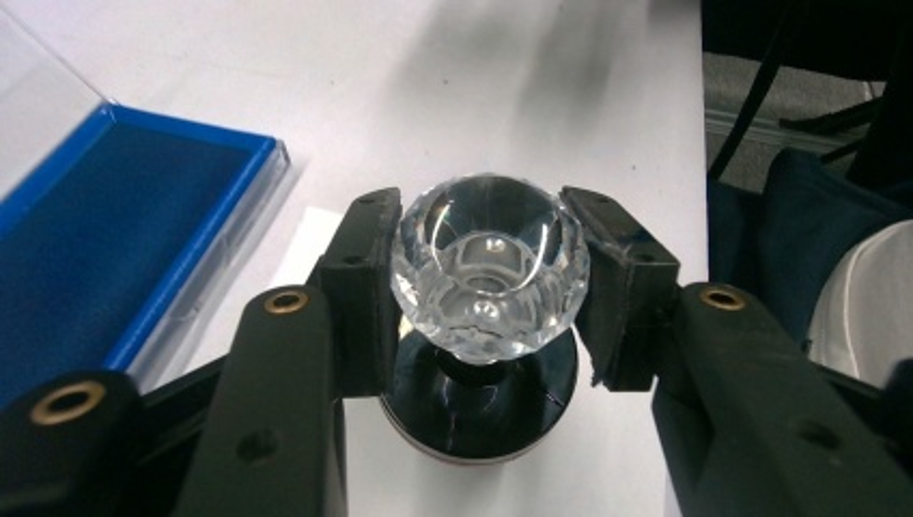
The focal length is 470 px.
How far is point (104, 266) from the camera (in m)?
0.16
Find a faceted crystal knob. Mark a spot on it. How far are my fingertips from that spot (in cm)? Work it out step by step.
Where the fingertips would meet: pixel (477, 238), depth ≈ 10.8 cm
Faceted crystal knob: pixel (489, 278), depth ≈ 9.6 cm
Ahead = object depth − fingertip depth = 9.6 − 10.8 = -1.2 cm
Right of the fingertips ≈ 0.2 cm
Down from the fingertips ≈ 0.9 cm
Total distance = √(ahead² + right² + down²) = √((-1.2)² + 0.2² + 0.9²) = 1.5 cm
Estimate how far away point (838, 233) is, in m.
0.25
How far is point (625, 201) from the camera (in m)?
0.20
